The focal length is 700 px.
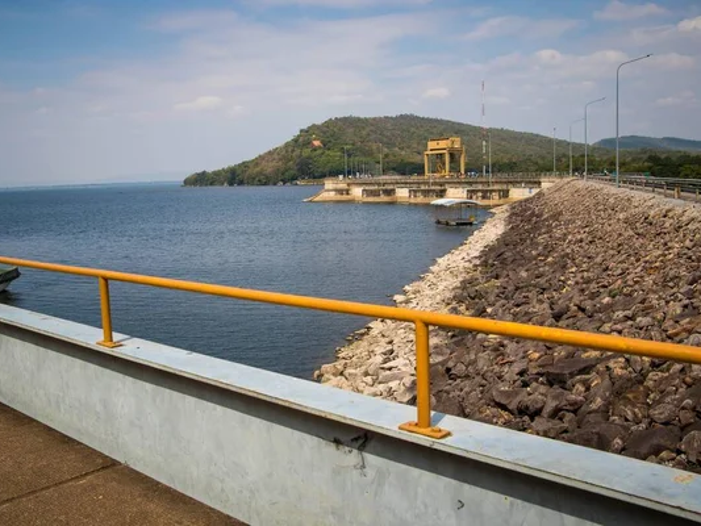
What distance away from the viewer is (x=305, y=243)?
190 feet

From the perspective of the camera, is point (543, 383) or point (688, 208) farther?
point (688, 208)

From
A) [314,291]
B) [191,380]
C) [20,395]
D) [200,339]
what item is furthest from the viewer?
[314,291]

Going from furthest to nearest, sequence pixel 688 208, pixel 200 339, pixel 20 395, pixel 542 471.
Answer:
pixel 688 208 > pixel 200 339 > pixel 20 395 > pixel 542 471

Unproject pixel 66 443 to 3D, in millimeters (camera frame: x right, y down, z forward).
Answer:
(-2121, 1350, 5193)

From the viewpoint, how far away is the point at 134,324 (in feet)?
68.5

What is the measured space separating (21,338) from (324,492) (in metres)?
3.34

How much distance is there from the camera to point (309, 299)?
11.9 feet

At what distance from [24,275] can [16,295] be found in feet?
22.6

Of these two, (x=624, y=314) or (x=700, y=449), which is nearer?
(x=700, y=449)

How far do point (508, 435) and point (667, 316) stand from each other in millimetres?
9766

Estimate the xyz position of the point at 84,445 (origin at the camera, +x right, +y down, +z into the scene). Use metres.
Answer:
(-1.96, 1.34, 5.13)

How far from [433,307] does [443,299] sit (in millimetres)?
1129

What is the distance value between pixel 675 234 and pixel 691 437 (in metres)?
14.5

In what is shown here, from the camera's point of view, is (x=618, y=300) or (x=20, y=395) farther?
(x=618, y=300)

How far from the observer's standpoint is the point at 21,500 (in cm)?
438

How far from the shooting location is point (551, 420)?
8.48 meters

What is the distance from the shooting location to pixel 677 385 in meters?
8.17

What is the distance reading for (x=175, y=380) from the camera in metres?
4.33

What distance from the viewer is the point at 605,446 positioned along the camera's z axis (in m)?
7.32

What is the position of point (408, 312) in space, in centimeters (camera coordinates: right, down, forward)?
(26, 22, 316)

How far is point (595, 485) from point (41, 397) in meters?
4.46

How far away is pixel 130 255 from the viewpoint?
52120 millimetres
